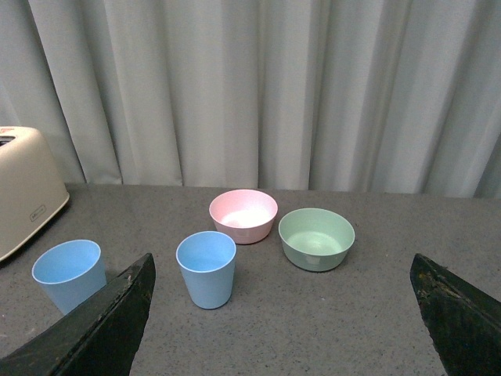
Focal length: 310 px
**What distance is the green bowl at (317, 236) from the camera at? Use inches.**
It's roughly 21.5 inches from the lens.

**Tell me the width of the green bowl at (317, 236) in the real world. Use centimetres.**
Roughly 11.6 centimetres.

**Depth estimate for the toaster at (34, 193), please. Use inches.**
That's 21.4 inches.

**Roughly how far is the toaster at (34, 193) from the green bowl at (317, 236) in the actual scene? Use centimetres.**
Close to 50.4 centimetres.

